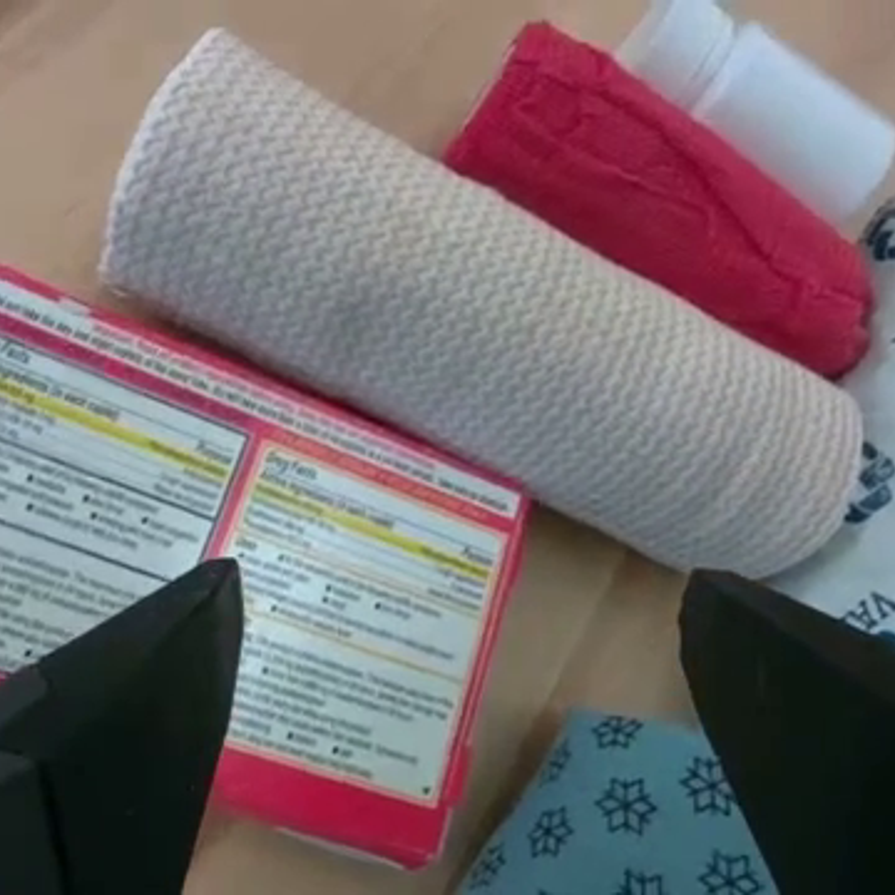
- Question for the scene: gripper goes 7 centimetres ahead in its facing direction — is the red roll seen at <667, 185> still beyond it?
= yes
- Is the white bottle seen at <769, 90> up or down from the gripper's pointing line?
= up
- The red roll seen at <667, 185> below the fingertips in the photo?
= no
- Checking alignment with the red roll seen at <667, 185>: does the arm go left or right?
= right
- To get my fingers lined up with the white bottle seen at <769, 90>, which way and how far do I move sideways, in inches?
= 3.5 to the right
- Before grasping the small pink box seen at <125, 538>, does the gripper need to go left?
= yes
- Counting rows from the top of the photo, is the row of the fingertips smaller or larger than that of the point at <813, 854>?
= smaller
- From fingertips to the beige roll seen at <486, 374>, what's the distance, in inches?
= 2.2
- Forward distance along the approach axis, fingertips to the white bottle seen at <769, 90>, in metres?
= 0.131
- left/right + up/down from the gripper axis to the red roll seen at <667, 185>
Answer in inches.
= 2.2 to the right / 2.0 up
